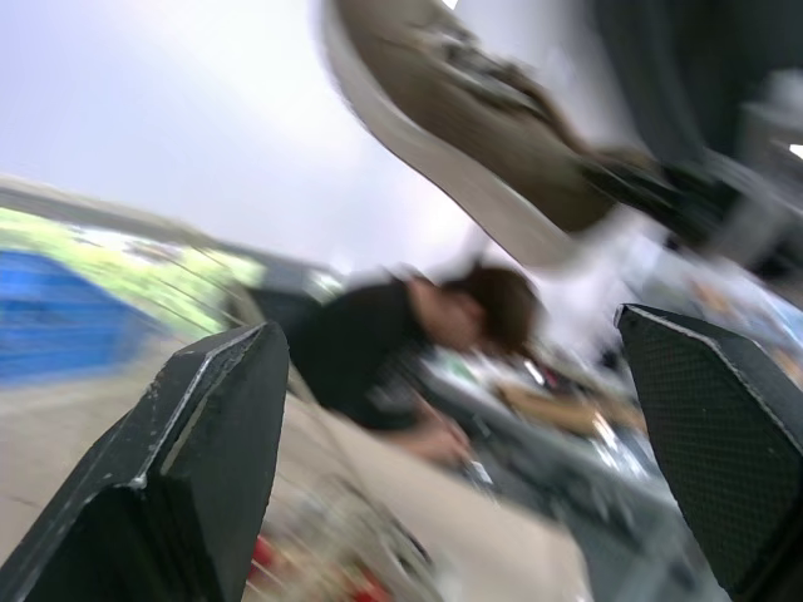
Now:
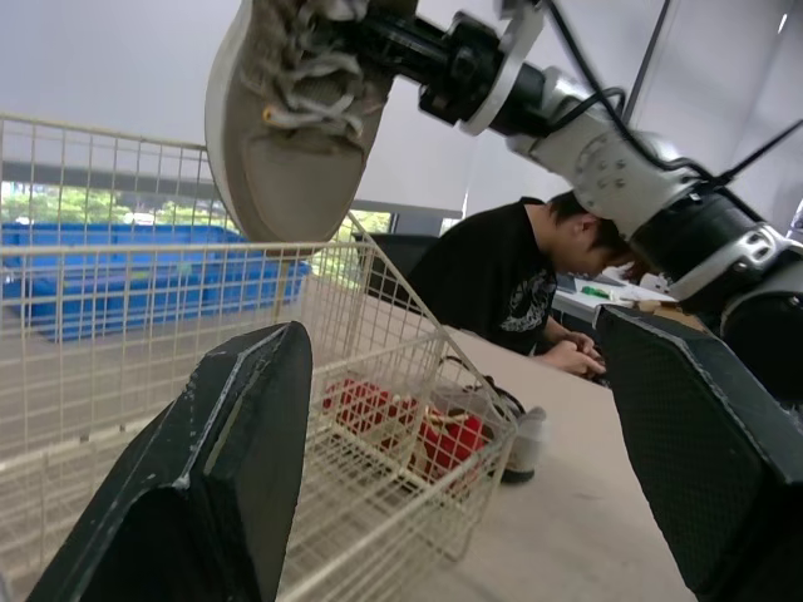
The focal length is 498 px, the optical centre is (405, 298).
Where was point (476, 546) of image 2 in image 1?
out of view
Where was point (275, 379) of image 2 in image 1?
on the gripper
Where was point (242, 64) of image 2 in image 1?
moved
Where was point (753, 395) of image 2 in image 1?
on the gripper
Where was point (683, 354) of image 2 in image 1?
on the gripper
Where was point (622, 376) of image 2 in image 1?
on the gripper
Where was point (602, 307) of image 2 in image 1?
on the gripper
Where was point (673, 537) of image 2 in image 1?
on the gripper
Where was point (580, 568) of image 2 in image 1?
out of view
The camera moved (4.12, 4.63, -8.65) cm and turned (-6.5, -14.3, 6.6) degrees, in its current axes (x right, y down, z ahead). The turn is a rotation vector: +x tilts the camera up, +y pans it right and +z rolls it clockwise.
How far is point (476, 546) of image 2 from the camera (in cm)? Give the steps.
Match in image 1: out of view, so can't triangulate
Estimated depth: about 33.0 cm
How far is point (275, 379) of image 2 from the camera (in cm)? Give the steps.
Match in image 1: it moves with the camera, so can't triangulate
Estimated depth: about 7.4 cm
